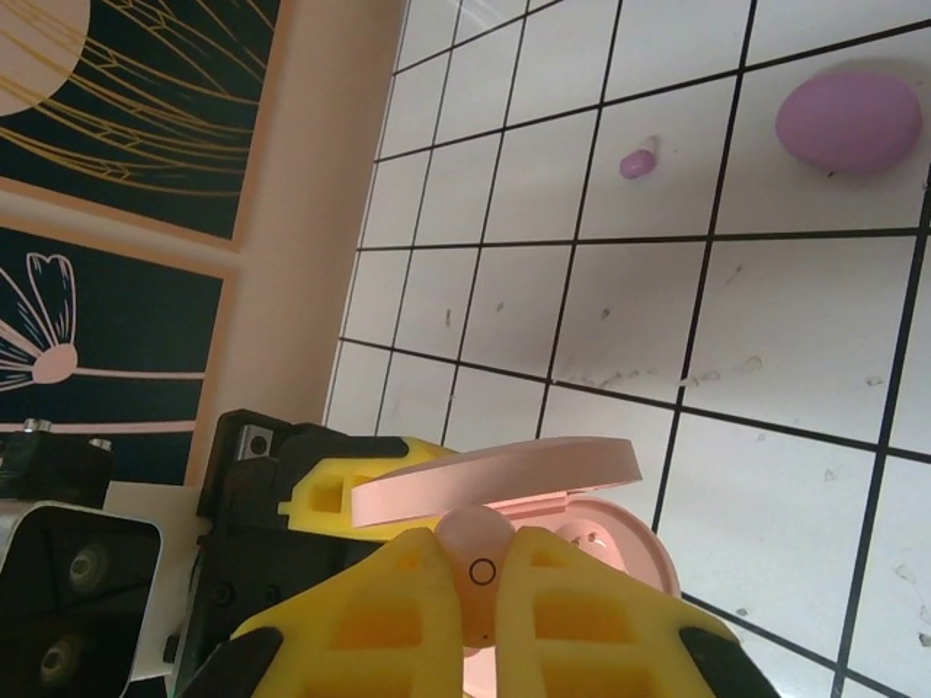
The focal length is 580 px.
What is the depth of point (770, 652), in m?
0.28
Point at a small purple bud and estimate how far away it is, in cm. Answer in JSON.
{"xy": [637, 163], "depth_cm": 36.4}
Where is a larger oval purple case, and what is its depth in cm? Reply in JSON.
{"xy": [848, 121], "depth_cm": 26.4}
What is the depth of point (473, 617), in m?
0.08
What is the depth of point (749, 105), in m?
0.33
